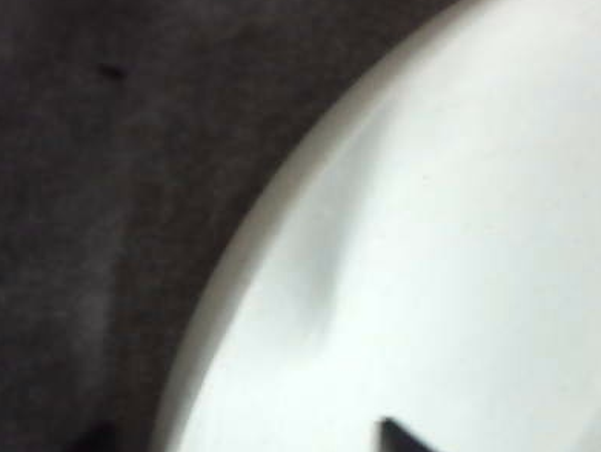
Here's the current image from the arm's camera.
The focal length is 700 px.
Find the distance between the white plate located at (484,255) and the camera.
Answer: 16.2 centimeters.
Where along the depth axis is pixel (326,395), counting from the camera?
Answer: 14.4 centimeters.
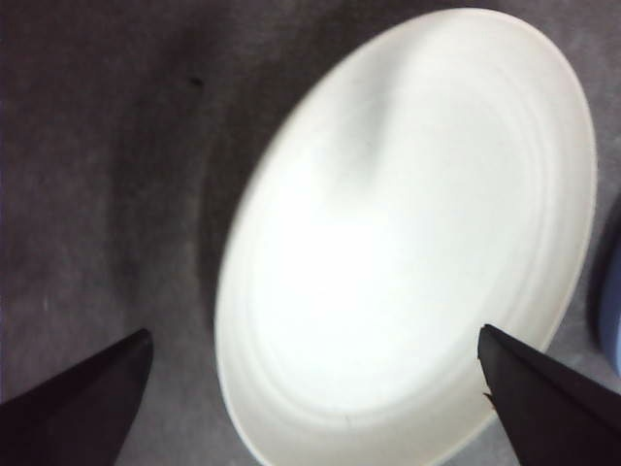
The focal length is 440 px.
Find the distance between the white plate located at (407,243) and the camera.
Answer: 20.0 centimeters.
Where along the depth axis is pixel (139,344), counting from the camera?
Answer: 11.5 centimeters.
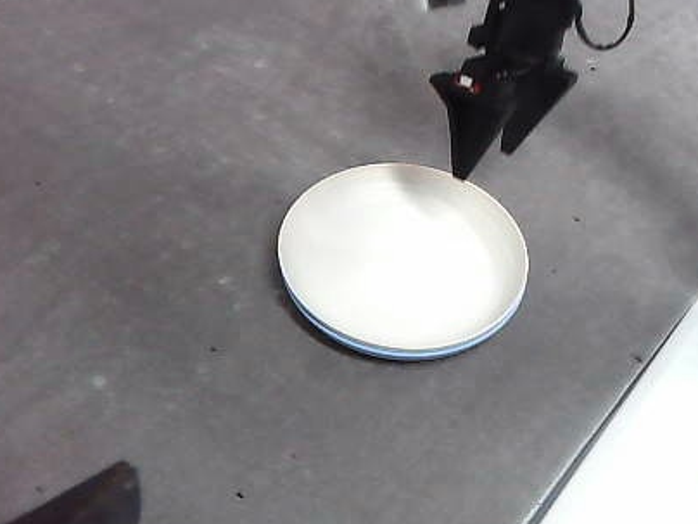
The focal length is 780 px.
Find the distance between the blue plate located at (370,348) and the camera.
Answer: 58.4 centimeters.
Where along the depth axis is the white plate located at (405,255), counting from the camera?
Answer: 65.8 centimeters.
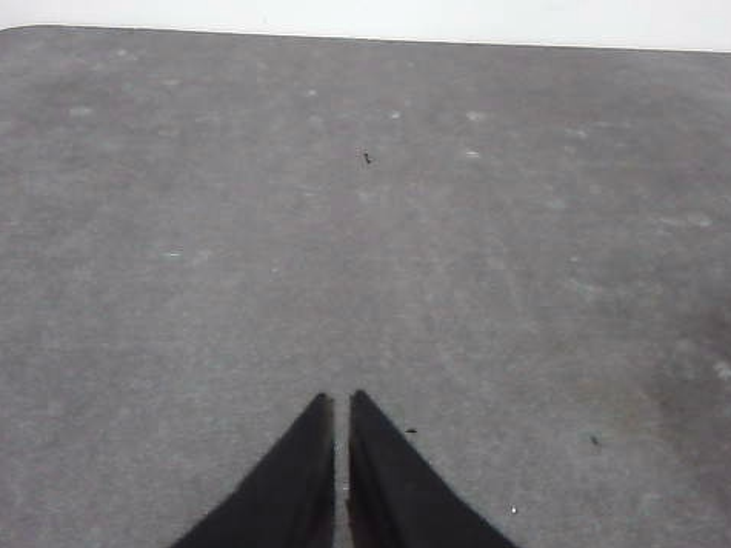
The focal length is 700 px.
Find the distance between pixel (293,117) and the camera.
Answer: 52.3 centimeters.
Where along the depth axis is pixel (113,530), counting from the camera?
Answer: 23.0 centimeters.
